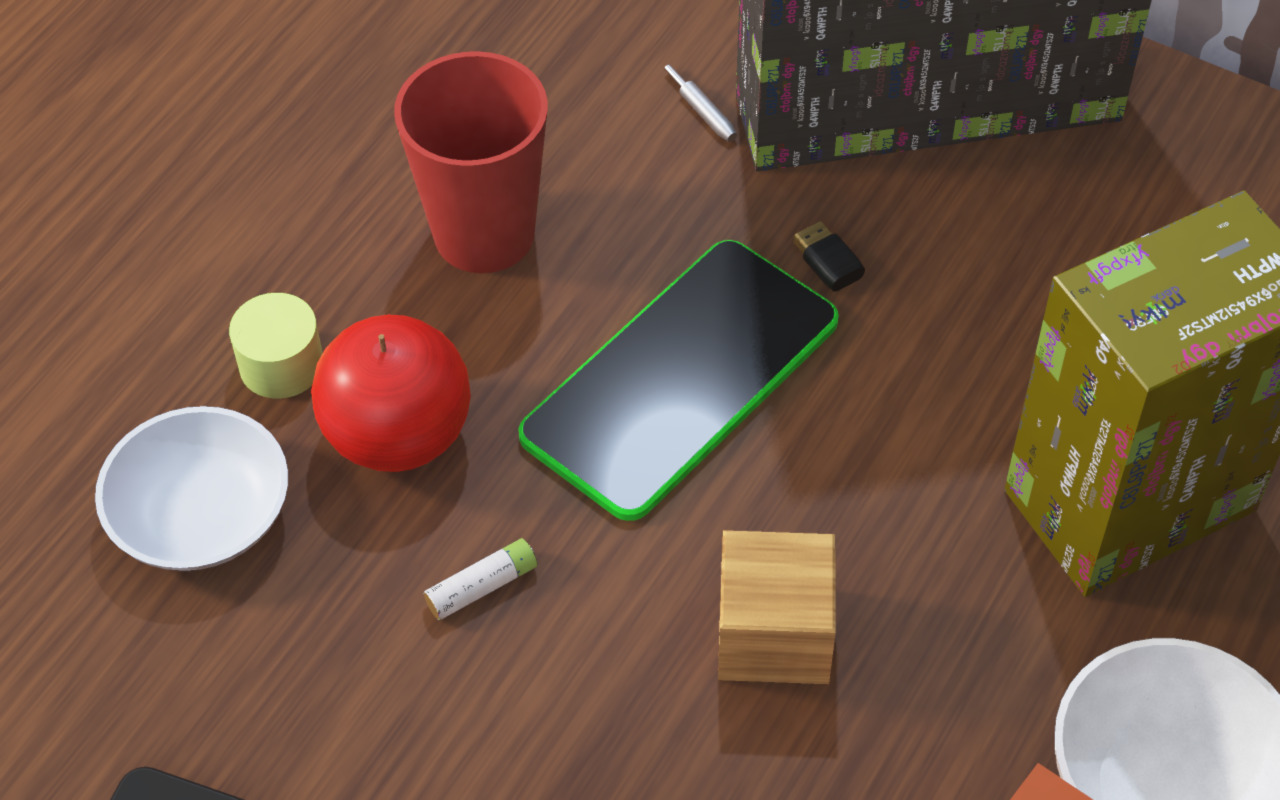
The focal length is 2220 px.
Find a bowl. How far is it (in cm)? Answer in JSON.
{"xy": [192, 488], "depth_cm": 100.7}
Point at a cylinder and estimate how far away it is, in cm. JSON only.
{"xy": [276, 344], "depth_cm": 102.2}
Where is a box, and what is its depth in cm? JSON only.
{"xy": [1154, 394], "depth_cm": 85.1}
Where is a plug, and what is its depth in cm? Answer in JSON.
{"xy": [703, 106], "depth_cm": 113.2}
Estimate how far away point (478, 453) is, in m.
1.022
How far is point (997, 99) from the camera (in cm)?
110.3
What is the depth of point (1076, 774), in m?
0.909
